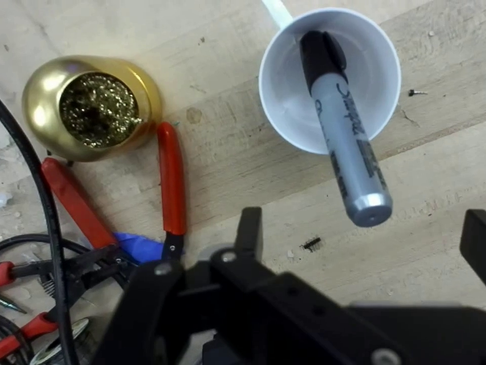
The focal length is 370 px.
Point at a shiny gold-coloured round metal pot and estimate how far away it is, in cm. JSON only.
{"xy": [49, 80], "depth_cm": 21.4}
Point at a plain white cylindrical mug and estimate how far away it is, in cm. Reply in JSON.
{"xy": [373, 72], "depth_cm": 20.5}
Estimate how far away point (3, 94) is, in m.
0.280
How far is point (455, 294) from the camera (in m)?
0.318
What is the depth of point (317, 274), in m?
0.316
